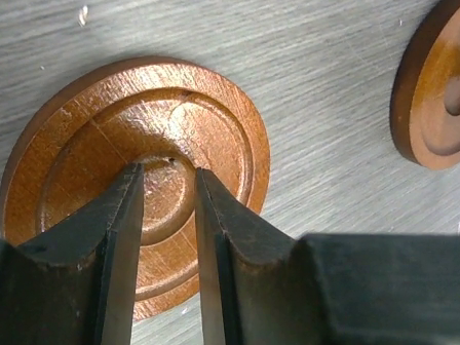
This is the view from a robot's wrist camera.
(1) Work out how far the gripper fingertips are from the wooden disc at 441,114.
a) 17.4 centimetres b) 37.2 centimetres
Solution: a
(2) Is 1 centimetre more than the distance from the fingertips to the wooden coaster at 166,114?
a) Yes b) No
Solution: b
